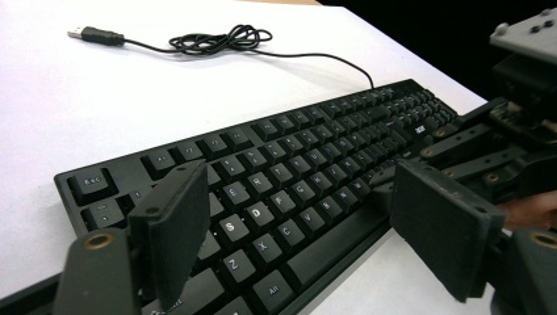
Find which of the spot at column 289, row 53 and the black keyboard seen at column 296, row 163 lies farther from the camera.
I'd go with the spot at column 289, row 53.

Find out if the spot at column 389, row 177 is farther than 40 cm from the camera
No.

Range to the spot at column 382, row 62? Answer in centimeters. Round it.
Its depth is about 48 cm.

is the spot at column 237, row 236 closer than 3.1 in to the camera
No.

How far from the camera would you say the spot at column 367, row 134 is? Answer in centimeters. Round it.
27 cm from the camera.

